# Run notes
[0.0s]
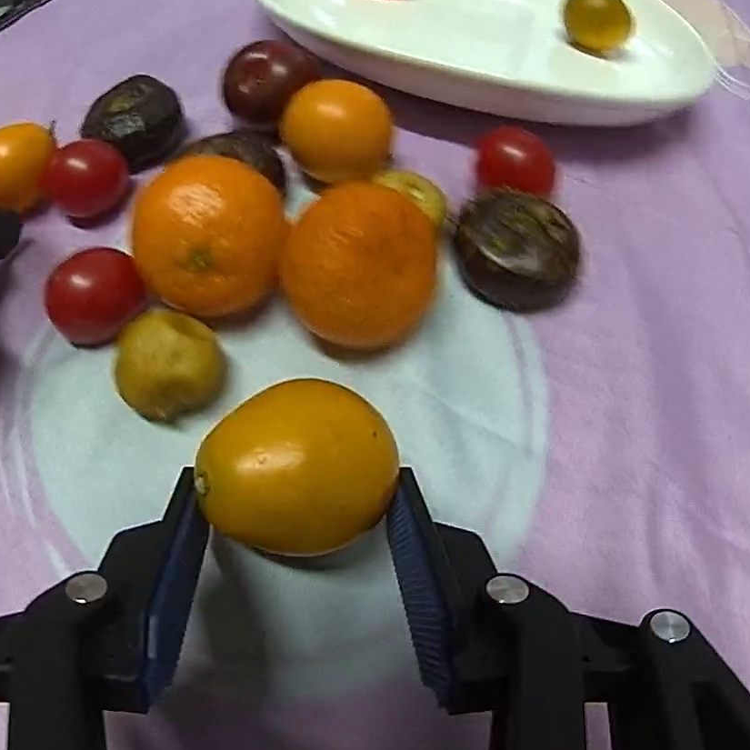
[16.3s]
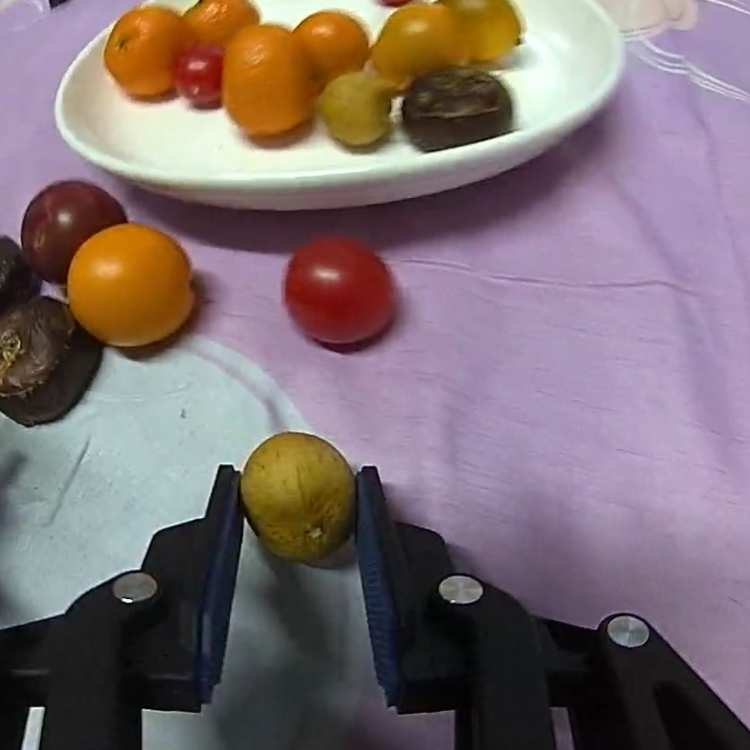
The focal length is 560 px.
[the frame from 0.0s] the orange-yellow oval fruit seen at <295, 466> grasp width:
40 millimetres.
